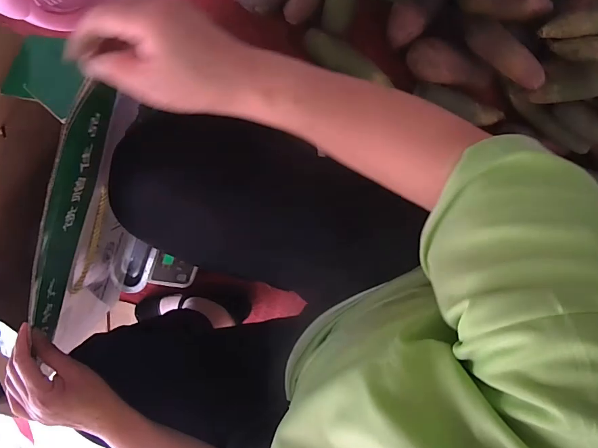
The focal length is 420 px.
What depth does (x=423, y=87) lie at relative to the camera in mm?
646

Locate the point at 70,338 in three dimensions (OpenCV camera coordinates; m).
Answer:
(-0.274, 0.142, 0.429)

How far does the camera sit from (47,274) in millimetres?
320

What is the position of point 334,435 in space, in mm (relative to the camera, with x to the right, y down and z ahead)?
(20, 140, 247)

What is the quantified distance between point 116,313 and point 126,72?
0.699 meters

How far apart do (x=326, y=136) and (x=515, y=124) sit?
1.828 feet

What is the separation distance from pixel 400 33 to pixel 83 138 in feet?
1.703

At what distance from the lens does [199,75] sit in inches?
9.08

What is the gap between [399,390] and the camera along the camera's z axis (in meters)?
0.208

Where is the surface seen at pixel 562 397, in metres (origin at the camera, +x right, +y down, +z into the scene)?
(0.098, 0.071, 0.126)

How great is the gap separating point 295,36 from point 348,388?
0.582 m

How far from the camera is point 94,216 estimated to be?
0.390m

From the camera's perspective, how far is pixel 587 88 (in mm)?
508

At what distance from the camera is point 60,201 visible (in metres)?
0.304

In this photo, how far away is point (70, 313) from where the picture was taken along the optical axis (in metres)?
0.420

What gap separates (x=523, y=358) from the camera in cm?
15.2
